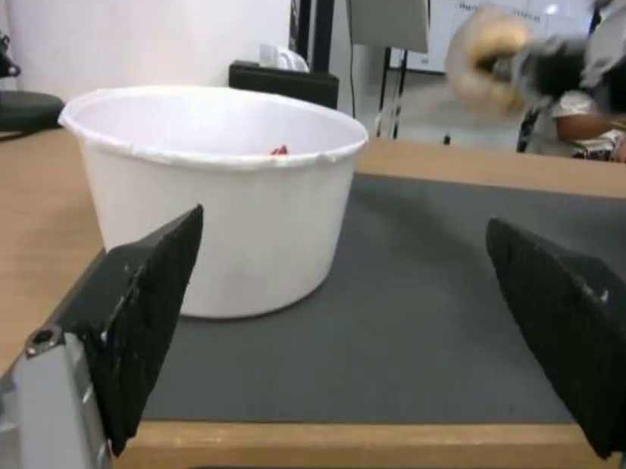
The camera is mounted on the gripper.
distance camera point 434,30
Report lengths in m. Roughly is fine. Roughly 2.73 m from the viewpoint.
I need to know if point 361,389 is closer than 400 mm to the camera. yes
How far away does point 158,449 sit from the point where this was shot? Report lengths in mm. The camera is 199 mm from point 158,449.
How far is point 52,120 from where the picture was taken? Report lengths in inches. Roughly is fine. Around 23 in.
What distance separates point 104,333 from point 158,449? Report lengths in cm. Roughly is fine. It's about 15 cm.
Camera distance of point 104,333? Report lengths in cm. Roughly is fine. Depth: 8 cm.
